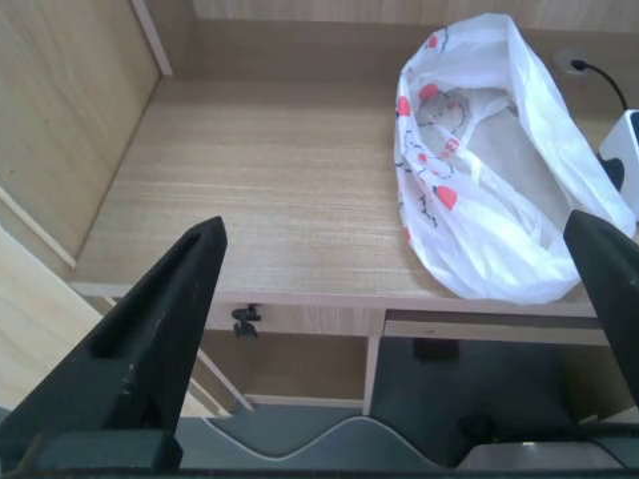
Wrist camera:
The distance from the camera to point (269, 67) is 23.9 inches.
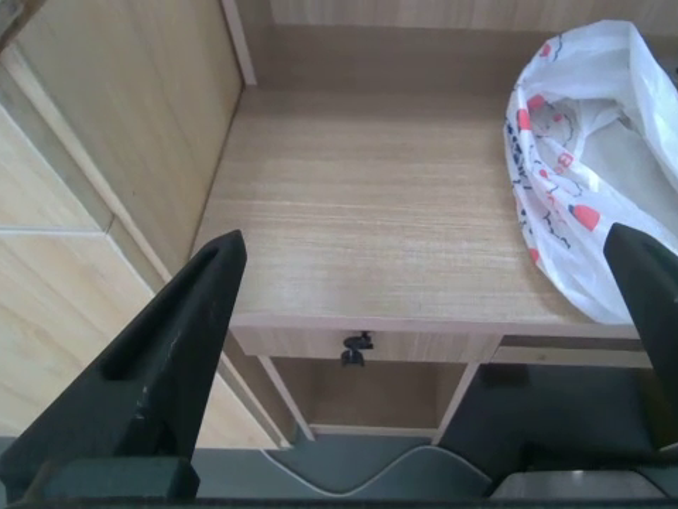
The distance from the camera to point (464, 248) is 17.5 inches.
